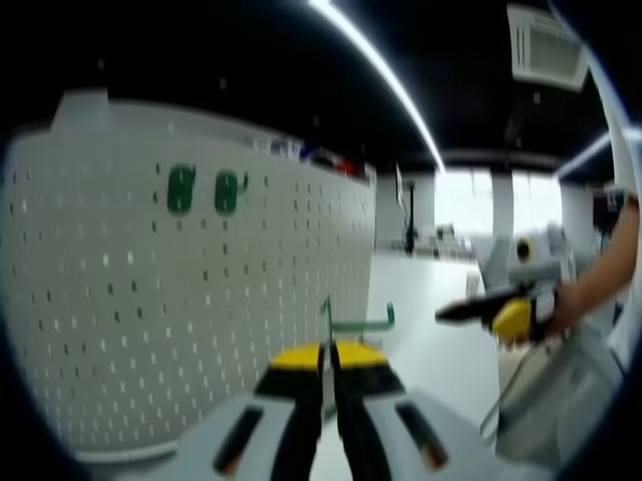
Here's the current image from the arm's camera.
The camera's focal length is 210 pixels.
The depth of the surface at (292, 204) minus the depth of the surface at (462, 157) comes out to -378.4 cm.
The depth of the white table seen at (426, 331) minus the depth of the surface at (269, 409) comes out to 45.7 cm.
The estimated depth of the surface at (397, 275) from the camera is 116.8 cm.
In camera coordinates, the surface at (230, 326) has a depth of 21.6 cm.
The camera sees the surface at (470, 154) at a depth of 375.8 cm.
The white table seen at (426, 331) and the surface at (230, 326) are 51.2 cm apart.
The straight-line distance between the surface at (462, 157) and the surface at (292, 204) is 550.8 cm.
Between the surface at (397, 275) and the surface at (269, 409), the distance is 120.8 cm.
